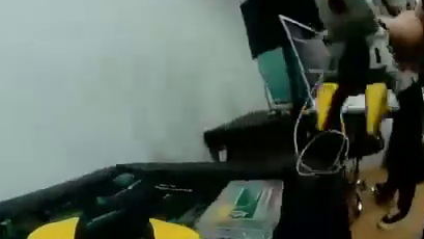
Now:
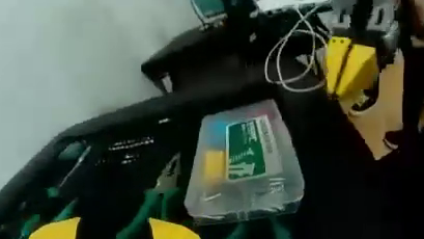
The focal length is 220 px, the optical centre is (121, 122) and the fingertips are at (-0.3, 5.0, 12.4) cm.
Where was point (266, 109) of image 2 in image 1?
[275, 185]
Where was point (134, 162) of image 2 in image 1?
[170, 199]
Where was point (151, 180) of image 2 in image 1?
[178, 212]
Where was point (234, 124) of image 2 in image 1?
[248, 188]
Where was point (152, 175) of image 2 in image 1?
[180, 209]
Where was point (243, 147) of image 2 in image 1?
[246, 201]
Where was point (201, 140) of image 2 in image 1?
[222, 194]
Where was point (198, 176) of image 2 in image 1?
[210, 212]
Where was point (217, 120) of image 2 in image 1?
[238, 184]
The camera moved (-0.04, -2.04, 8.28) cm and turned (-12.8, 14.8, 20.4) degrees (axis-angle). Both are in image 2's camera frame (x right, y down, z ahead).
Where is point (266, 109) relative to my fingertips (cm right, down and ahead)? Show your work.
In image 1: (275, 185)
Lens distortion: too large to triangulate
Depth by eye: about 16.0 cm
Right of the camera: about 12.5 cm
Down from the camera: about -1.1 cm
Offset = (right, down, depth) - fingertips = (12.5, -1.1, 16.0) - (-0.3, 5.0, 12.4) = (12.8, -6.1, 3.6) cm
If I closed now, would that point be between the fingertips? no
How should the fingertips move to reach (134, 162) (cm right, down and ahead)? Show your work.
In image 1: (170, 199)
Lens distortion: too large to triangulate
Depth by eye: about 25.1 cm
Right of the camera = (x - centre x) * depth / focal length = (134 - 121) * 25.1 / 220 = 1.5 cm
Down from the camera = (y - centre y) * depth / focal length = (162 - 122) * 25.1 / 220 = 4.6 cm
Offset = (right, down, depth) - fingertips = (1.5, 4.6, 25.1) - (-0.3, 5.0, 12.4) = (1.8, -0.4, 12.7) cm
If I closed now, would that point be between the fingertips? no
